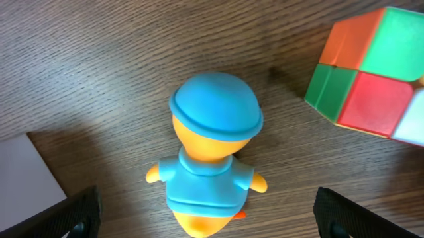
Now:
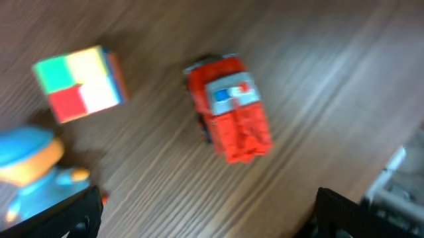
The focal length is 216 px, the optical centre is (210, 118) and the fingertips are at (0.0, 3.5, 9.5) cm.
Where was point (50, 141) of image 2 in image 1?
[256, 133]
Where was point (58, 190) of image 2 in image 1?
[228, 192]
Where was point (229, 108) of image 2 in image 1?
out of view
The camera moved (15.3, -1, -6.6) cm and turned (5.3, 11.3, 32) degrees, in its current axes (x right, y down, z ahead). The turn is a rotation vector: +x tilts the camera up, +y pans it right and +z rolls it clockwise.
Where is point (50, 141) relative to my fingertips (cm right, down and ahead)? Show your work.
Match in image 1: (256, 133)
Lens distortion: small
Corrected for the turn = (256, 133) rotated by (-5.3, -11.3, -32) degrees = (221, 137)
Parallax in x = 221 - 50 = 171 px
Pixels from centre = 221 - 210 = 11 px
Depth = (focal length * move right - pixels from centre * move ahead) / parallax = (216 * 15.3 - 11 * (-6.6)) / 171 = (3304.8 - (-72.6)) / 171 = 3377.4 / 171 = 19.8 cm
Right of the camera ≈ -14.9 cm
Down from the camera ≈ 2.1 cm
Offset = (right, down, depth) - fingertips = (-14.9, 2.1, 19.8) - (0.0, 3.5, 9.5) = (-14.9, -1.4, 10.3) cm
If I closed now, would that point be between the fingertips? no
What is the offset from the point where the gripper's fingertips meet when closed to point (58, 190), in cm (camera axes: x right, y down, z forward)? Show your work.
Match in image 1: (228, 192)
Lens distortion: small
Corrected for the turn = (228, 192) rotated by (-5.3, -11.3, -32) degrees = (230, 203)
Parallax in x = 230 - 58 = 172 px
Pixels from centre = 230 - 210 = 20 px
Depth = (focal length * move right - pixels from centre * move ahead) / parallax = (216 * 15.3 - 20 * (-6.6)) / 172 = (3304.8 - (-132)) / 172 = 3436.8 / 172 = 20.0 cm
Right of the camera ≈ -14.3 cm
Down from the camera ≈ 6.8 cm
Offset = (right, down, depth) - fingertips = (-14.3, 6.8, 20.0) - (0.0, 3.5, 9.5) = (-14.3, 3.3, 10.5) cm
If I closed now, would that point be between the fingertips? no
